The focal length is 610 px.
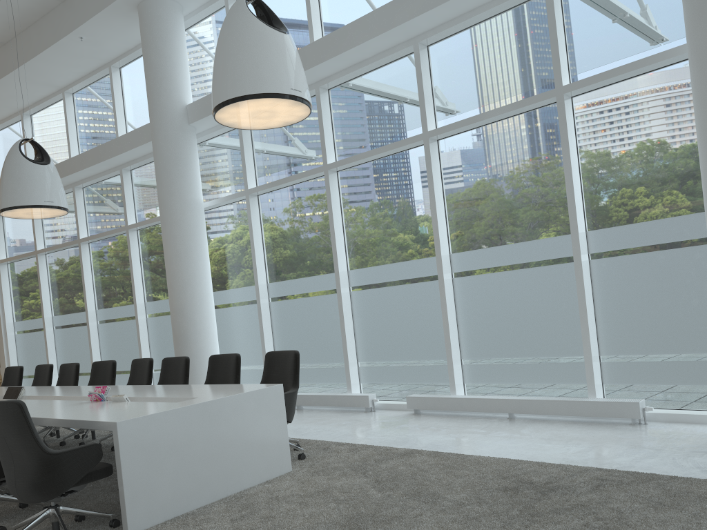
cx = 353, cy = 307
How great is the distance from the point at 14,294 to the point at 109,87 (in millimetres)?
5419

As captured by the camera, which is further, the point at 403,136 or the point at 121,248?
the point at 121,248

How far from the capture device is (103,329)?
1190cm

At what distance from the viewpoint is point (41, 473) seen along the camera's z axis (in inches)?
146

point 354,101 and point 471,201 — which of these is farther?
point 354,101

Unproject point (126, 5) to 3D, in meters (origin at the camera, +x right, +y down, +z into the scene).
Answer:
(-3.39, -4.51, 9.13)

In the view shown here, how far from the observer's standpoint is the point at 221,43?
17.0 feet

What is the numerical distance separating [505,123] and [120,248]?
25.5 ft

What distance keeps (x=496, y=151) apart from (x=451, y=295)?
5.41 feet

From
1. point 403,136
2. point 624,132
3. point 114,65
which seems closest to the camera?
point 624,132

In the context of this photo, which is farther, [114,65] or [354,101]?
[114,65]

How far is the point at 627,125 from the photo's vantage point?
5.64 m

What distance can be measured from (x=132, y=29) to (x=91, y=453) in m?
8.30

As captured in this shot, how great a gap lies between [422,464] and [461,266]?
2.79 meters

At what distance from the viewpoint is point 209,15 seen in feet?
31.3

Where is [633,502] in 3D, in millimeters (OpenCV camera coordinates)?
(1615, 1127, 3531)

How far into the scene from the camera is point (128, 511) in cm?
390

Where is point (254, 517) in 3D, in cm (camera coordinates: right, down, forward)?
(-64, 137, 398)

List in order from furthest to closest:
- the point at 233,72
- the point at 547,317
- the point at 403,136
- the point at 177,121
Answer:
1. the point at 177,121
2. the point at 403,136
3. the point at 547,317
4. the point at 233,72

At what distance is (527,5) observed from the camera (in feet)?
20.4

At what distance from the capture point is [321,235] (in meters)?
8.36

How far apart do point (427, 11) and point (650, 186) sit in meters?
2.89

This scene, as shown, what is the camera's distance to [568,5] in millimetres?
5929
